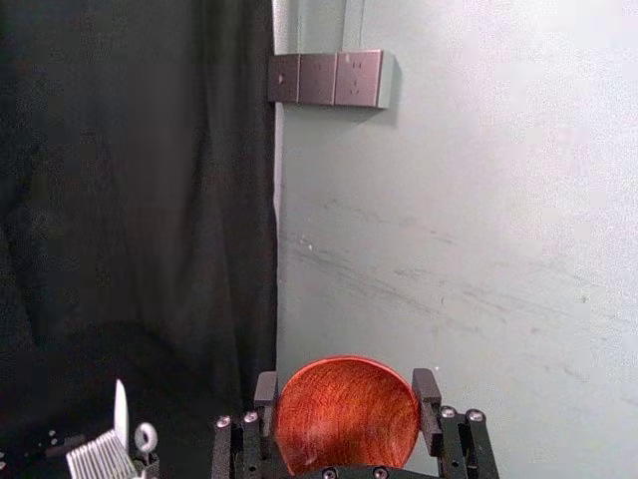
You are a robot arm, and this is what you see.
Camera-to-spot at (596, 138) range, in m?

0.484 meters

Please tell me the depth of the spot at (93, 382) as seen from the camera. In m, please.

0.658 meters

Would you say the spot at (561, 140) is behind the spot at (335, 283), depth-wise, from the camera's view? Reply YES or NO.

NO

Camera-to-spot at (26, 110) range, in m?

0.606 meters

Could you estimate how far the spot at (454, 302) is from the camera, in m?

0.656 meters

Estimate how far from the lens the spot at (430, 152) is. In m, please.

0.631 meters

